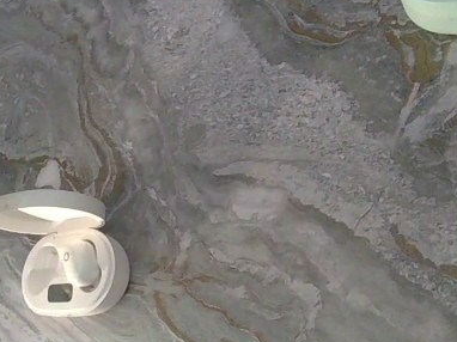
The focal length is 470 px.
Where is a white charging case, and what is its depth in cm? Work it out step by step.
Position in the image: (77, 267)
Opposite edges: (32, 190), (93, 313)
Size in the image = √((93 − 32)² + (313 − 190)²) = 137 px
Real size ≈ 6.0 cm
Distance from the camera = focal length × real size / size in the image = 470 × 6.0 / 137 = 20.6 cm
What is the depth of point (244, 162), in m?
0.21
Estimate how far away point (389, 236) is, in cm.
16.8
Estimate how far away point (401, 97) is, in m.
0.18
